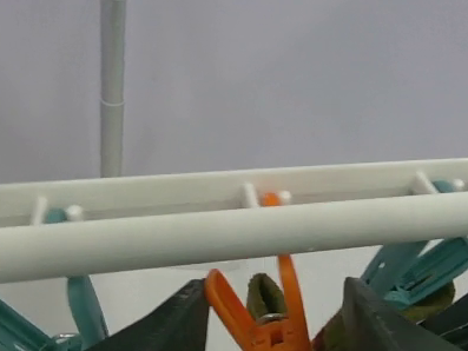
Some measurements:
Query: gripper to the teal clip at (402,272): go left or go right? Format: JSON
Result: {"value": "right"}
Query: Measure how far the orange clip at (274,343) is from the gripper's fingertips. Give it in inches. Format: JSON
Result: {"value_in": 0.7}
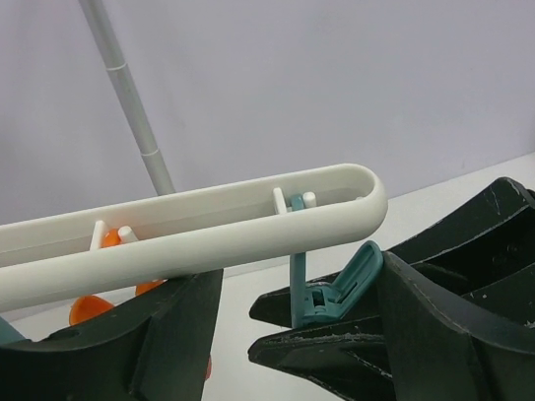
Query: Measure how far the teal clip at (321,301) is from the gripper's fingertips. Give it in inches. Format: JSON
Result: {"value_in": 0.8}
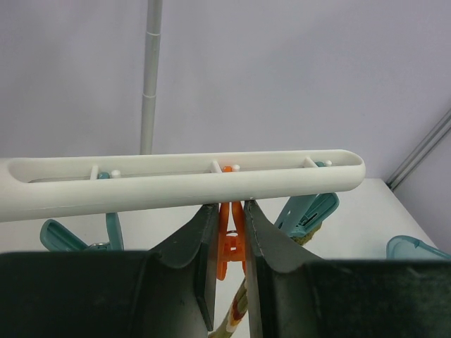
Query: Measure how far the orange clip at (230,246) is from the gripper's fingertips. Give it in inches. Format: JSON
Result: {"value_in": 0.9}
